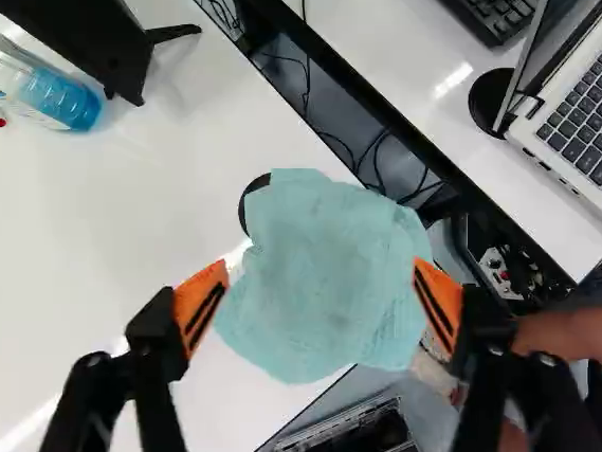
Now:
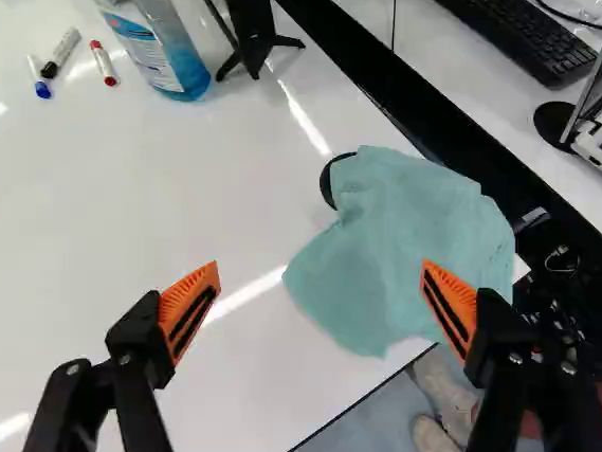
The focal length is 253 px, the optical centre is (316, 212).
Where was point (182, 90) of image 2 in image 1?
[68, 127]
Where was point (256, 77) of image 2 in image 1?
[141, 103]
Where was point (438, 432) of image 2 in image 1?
[418, 352]
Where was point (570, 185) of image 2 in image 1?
[500, 181]
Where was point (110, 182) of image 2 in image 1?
[30, 244]
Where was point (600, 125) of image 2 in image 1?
[541, 103]
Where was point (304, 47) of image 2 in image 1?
[200, 31]
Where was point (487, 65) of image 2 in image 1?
[419, 25]
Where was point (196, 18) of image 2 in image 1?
hidden
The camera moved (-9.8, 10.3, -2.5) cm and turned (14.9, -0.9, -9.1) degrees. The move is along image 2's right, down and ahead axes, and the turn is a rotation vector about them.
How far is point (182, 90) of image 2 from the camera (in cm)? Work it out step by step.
Match in image 1: (68, 127)
Lens distortion: too large to triangulate
Estimated depth ≈ 35.6 cm
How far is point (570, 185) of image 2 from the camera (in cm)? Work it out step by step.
Match in image 1: (500, 181)
Lens distortion: small
Corrected for the turn = (500, 181) rotated by (-14.9, 0.9, 9.1) degrees = (507, 278)
Parallax in y = 278 - 185 = 93 px
Pixels from centre = 278 - 212 = 66 px
Depth = (focal length × move down - pixels from centre × move ahead) / parallax = (253 × 10.3 - 66 × (-2.5)) / 93 = (2605.9 - (-165)) / 93 = 2770.9 / 93 = 29.8 cm
